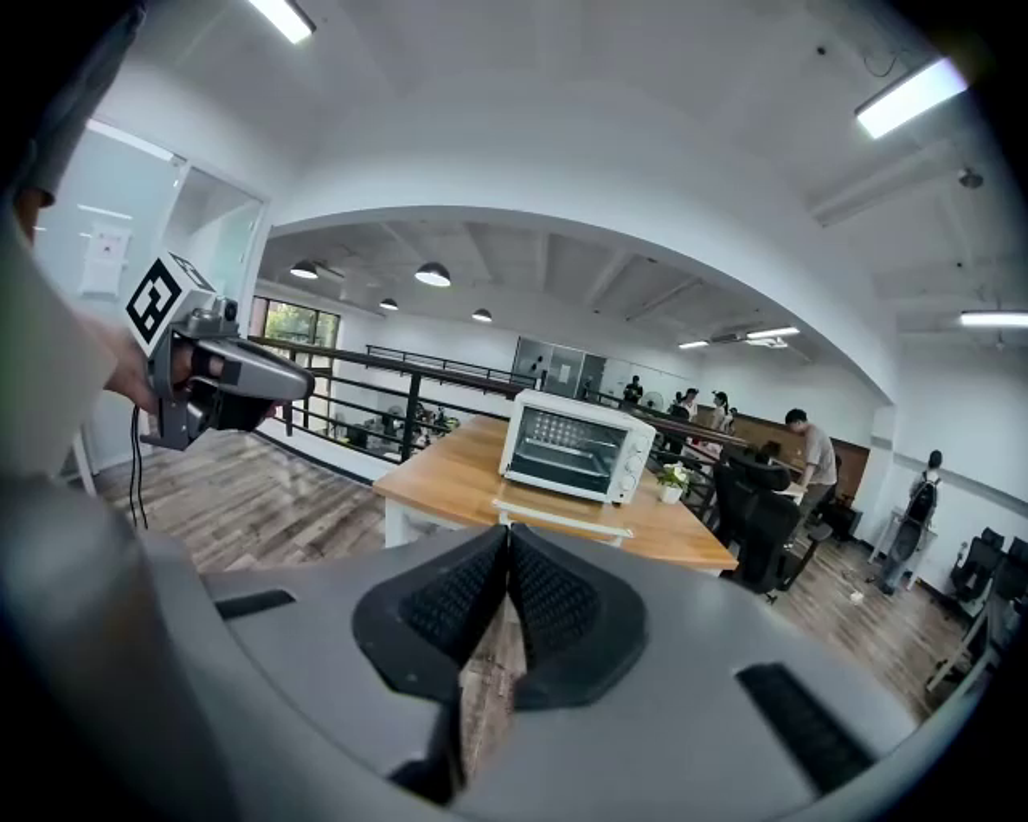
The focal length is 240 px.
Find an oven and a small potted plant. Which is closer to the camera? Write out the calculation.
Oven: pixel (579, 450), depth ≈ 93.2 cm
Small potted plant: pixel (672, 482), depth ≈ 78.5 cm
Comparison: 78.5 < 93.2
Answer: small potted plant
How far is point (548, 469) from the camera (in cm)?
77.6
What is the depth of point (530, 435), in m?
0.94
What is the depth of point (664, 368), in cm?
553.7
